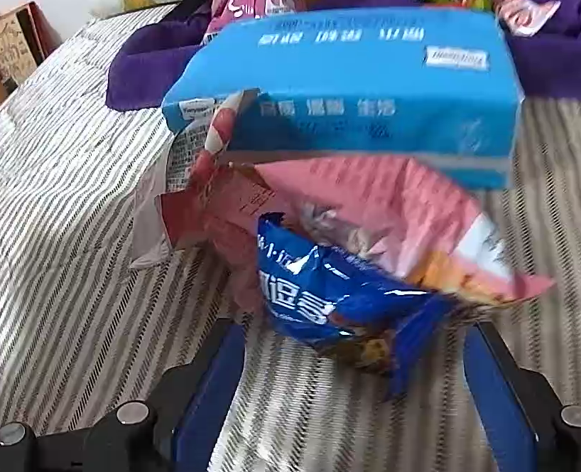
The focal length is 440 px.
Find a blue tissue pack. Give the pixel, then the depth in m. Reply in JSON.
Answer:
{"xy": [359, 75], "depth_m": 0.165}

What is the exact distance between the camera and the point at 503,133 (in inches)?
6.11

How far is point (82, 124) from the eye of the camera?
1.040 ft

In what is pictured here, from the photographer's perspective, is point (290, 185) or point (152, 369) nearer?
point (290, 185)

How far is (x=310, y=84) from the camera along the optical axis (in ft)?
0.56

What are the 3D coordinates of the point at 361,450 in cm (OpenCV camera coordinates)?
(2.1, 7.2, 13.2)

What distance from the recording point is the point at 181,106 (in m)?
0.19

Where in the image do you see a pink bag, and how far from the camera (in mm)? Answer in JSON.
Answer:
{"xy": [401, 217], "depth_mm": 127}

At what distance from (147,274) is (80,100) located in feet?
0.77

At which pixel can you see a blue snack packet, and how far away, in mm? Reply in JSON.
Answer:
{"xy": [344, 303], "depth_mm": 115}

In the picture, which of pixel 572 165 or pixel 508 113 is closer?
pixel 508 113

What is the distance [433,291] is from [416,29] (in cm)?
12.5

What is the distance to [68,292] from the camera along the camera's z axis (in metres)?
0.21

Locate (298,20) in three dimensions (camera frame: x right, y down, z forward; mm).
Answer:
(2, -110, 206)

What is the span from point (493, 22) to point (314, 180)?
13.5cm

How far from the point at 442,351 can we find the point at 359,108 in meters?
0.10

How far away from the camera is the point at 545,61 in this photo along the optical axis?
0.20 metres

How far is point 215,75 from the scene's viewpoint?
0.620ft

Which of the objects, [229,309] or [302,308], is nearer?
[302,308]

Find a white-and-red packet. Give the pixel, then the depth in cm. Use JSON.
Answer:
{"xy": [195, 189], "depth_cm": 15.2}

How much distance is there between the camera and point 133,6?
1.522 ft
